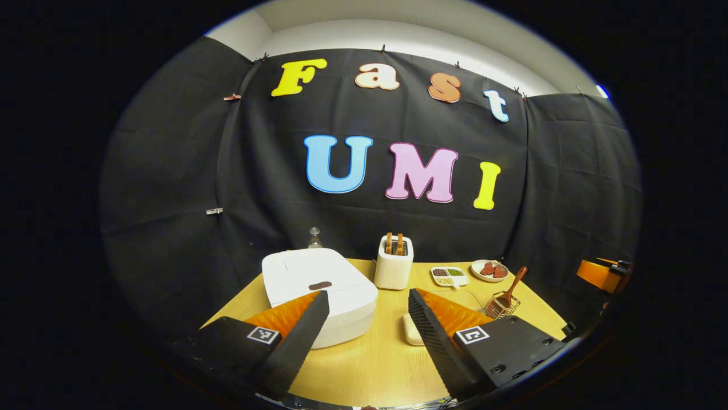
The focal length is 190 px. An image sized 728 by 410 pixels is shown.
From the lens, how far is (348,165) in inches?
32.10

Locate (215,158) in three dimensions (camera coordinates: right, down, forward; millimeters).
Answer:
(-792, -291, 709)

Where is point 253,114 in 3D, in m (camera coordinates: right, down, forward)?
(-0.602, -0.567, 0.747)

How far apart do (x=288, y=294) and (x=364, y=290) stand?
0.549 ft

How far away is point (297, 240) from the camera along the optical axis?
84.2 cm

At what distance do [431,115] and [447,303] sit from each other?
3.012 feet

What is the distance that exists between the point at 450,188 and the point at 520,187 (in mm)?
476

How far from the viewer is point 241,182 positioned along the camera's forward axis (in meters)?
0.811

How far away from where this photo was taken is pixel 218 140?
0.690 metres

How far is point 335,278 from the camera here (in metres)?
0.389

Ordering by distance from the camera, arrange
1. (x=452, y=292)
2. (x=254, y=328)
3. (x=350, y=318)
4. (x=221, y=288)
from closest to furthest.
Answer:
(x=254, y=328) → (x=350, y=318) → (x=452, y=292) → (x=221, y=288)

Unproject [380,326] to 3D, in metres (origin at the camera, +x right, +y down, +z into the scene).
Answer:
(0.044, 0.381, 0.403)

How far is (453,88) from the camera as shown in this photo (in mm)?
736

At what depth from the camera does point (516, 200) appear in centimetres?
75.2

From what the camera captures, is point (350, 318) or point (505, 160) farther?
point (505, 160)

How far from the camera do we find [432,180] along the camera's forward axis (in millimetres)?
799

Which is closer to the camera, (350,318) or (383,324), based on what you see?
(350,318)

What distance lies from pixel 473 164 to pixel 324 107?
0.800 meters

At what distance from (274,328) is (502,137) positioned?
1168 mm

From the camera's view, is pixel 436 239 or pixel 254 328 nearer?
pixel 254 328

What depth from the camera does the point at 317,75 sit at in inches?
29.82

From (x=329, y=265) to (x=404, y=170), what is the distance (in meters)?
0.573

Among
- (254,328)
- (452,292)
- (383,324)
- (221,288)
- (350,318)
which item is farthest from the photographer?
(221,288)
